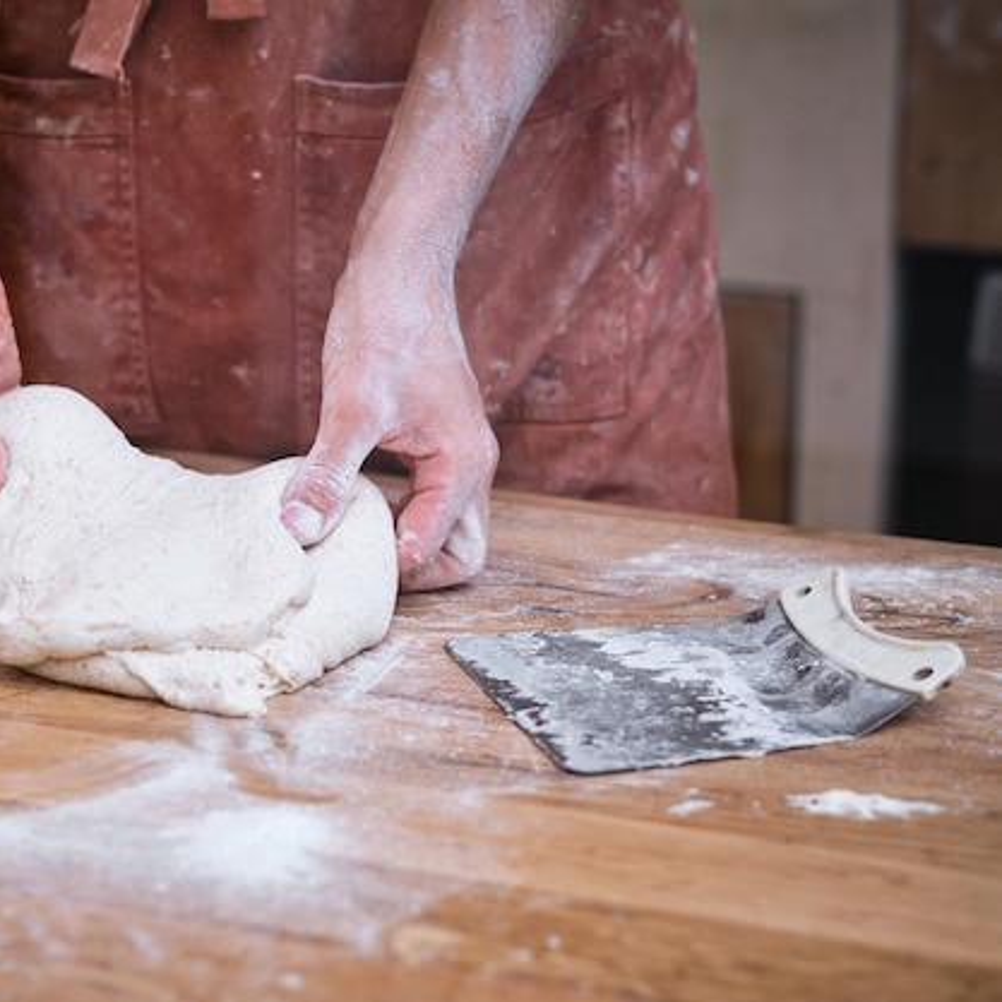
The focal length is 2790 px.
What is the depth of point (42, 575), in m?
1.22
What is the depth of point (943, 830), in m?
1.08
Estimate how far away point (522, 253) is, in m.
1.44
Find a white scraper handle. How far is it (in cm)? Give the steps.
Pixel: (863, 640)
Edge pixels: (782, 592), (945, 683)
Size in pixels = √((945 − 782)² + (683 − 592)²) = 187 px
True size ≈ 7.9 cm
Depth = focal length × true size ÷ size in pixels = 2790 × 7.9 ÷ 187 = 117.9 cm
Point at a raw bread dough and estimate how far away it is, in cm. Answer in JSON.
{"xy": [164, 565], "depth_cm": 120.4}
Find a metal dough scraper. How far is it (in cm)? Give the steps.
Pixel: (707, 683)
Edge pixels: (491, 698), (962, 664)
Size in pixels = √((962 − 491)² + (698 − 664)²) = 472 px
True size ≈ 19.9 cm
Depth = focal length × true size ÷ size in pixels = 2790 × 19.9 ÷ 472 = 117.6 cm
